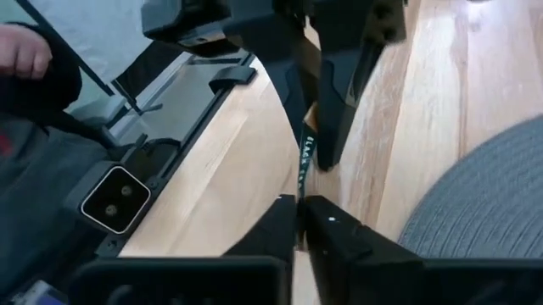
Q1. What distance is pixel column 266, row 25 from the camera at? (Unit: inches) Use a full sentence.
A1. From the viewpoint of this photo, pixel column 266, row 25 is 4.7 inches away.

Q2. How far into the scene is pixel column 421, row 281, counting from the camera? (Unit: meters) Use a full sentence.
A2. In camera coordinates, pixel column 421, row 281 has a depth of 0.038 meters.

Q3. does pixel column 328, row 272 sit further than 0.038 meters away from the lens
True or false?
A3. true

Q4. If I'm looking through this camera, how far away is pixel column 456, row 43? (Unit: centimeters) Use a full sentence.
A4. Pixel column 456, row 43 has a depth from the camera of 24.7 centimeters.

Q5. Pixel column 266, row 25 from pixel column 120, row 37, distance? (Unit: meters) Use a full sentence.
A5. A straight line from pixel column 266, row 25 to pixel column 120, row 37 would be 2.026 meters long.

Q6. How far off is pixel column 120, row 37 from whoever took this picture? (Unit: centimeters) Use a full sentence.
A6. Measured from the camera, pixel column 120, row 37 is 175.2 centimeters away.

